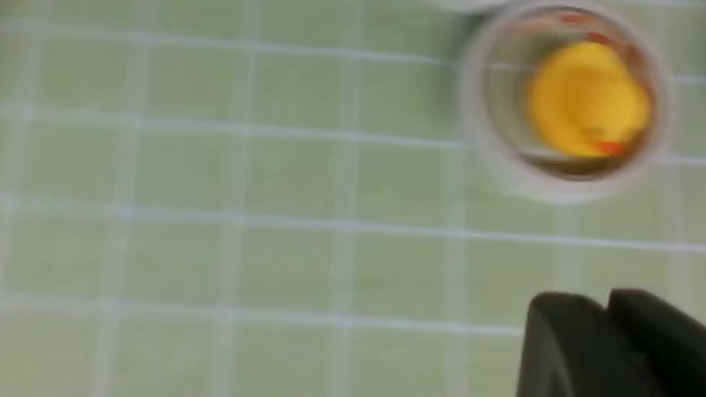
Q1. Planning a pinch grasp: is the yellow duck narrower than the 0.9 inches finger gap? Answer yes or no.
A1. No.

